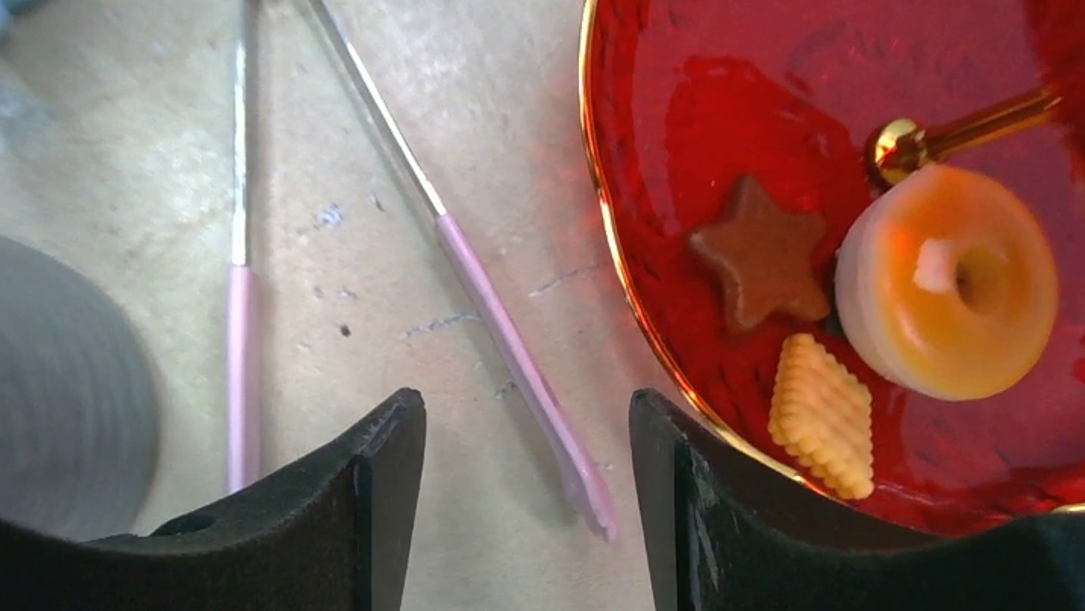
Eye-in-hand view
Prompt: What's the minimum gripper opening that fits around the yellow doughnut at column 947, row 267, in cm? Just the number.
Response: 6.6

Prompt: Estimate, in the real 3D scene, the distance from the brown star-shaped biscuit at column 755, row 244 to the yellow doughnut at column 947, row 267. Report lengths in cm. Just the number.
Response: 5.2

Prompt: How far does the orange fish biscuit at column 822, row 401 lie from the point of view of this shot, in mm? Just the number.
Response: 184

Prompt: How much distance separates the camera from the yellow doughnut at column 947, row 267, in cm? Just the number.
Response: 18.1

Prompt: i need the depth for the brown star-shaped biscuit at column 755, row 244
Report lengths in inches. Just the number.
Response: 7.7

